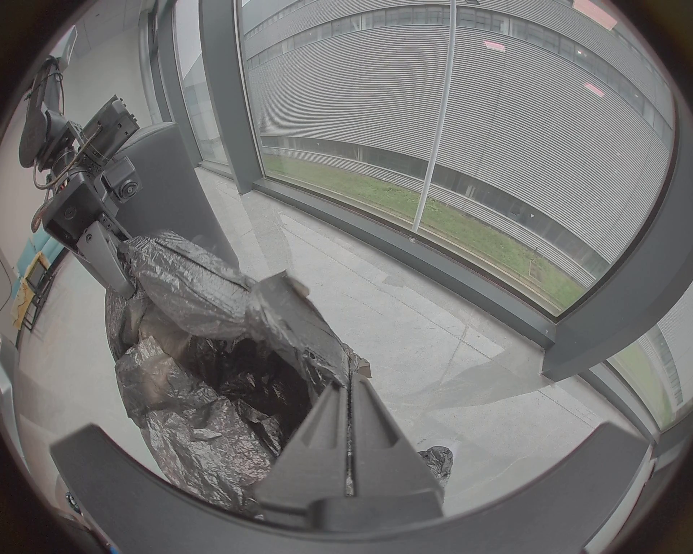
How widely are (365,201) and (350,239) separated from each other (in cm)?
13.9

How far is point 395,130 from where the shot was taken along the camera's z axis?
385 millimetres

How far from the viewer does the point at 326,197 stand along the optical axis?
0.693 m

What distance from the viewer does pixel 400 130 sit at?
0.378 m

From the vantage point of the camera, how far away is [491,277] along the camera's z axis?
433mm

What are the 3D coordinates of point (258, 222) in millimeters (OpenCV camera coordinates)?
(-350, -227, 704)

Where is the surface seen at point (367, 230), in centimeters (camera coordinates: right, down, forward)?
(6.8, -14.9, 57.0)

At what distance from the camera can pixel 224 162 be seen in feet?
3.893

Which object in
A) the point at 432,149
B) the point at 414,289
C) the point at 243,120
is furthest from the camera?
the point at 243,120

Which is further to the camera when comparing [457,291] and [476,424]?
[457,291]

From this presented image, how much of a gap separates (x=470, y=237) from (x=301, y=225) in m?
0.551

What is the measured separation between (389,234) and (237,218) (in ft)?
2.154

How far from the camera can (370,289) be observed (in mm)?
485

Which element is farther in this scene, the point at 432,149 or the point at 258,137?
the point at 258,137

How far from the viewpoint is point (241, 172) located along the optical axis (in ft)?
2.680

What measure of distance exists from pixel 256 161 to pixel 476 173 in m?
0.991

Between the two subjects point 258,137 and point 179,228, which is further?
point 258,137

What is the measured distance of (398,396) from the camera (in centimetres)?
33.5

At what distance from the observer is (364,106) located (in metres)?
0.388

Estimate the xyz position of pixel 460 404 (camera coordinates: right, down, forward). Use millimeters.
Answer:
(241, 266, 311)

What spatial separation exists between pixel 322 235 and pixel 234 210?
510mm

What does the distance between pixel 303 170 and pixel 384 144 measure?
40.0 centimetres

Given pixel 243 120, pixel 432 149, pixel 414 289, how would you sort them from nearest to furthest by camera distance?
pixel 432 149
pixel 414 289
pixel 243 120
